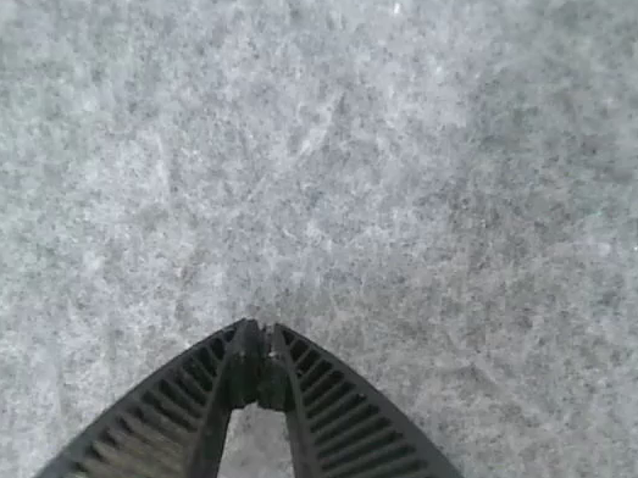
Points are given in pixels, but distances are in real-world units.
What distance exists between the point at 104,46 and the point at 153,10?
0.014 metres

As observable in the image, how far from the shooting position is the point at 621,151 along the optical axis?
135 mm

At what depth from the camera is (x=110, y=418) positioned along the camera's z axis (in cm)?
9.1

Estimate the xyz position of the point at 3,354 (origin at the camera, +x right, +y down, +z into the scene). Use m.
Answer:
(-0.071, 0.026, 0.122)

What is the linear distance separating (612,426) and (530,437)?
20 mm

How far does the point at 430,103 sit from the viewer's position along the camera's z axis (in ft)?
0.433

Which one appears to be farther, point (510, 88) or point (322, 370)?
point (510, 88)

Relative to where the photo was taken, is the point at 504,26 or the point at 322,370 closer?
the point at 322,370

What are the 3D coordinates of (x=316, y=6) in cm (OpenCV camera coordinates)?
(-0.1, -5.5, 13.0)

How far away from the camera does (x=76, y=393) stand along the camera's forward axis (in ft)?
0.403

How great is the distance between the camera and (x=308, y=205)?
12.8cm

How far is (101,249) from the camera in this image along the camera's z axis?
12.4 cm

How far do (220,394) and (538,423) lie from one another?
0.077m

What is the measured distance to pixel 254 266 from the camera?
0.127 m

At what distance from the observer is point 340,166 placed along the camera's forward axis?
129 millimetres

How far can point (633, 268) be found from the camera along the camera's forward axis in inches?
5.29

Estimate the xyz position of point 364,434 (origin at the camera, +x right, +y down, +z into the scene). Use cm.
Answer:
(0.8, 3.4, 9.6)

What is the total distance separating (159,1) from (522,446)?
0.134 m

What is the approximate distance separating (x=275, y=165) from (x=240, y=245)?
0.067 feet

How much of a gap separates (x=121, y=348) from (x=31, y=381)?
2.1 centimetres
